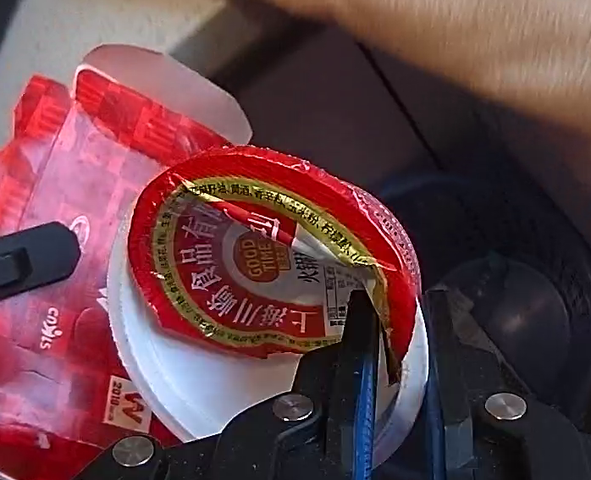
- Depth difference? the surface at (185, 18) vs. the red carton located at (20, 364). Use inches. Digits only.
= 3.0
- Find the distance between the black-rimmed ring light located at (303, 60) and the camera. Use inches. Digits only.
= Can't see any black-rimmed ring light
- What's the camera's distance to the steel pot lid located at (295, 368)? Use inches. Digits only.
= Not in the image
- Give a pixel on the cup, and its distance along the optical axis in inches.
= (172, 371), 4.9in
